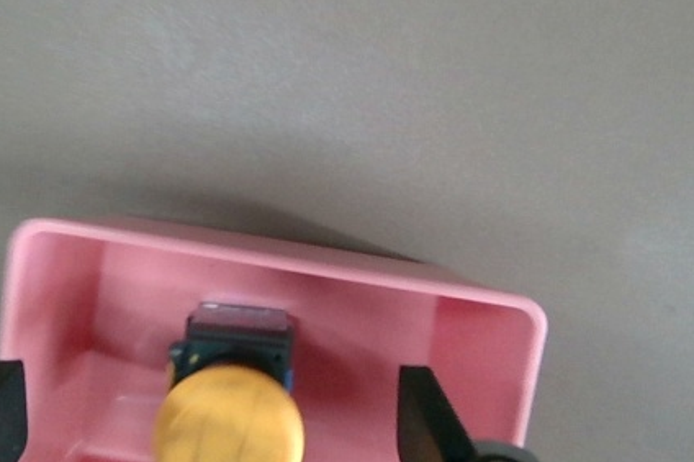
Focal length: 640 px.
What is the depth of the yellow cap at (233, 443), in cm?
16.3
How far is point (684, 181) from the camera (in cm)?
23.5
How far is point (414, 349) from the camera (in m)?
0.235
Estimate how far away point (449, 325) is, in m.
0.221
